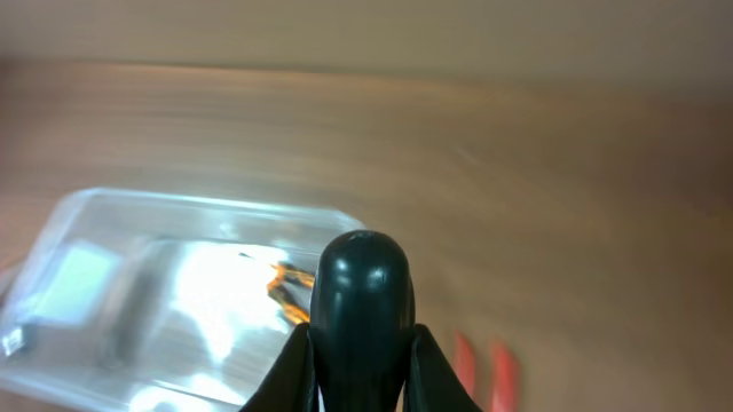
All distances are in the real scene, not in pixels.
Measured point to point, the spot at pixel 293,291 and the spot at pixel 22,73 are 652 mm apart.
Weighing the spot at pixel 101,77 against the spot at pixel 596,204 for camera distance, the nearer is the spot at pixel 596,204.
Along the camera's viewing axis, the spot at pixel 530,49 is 423 mm out.
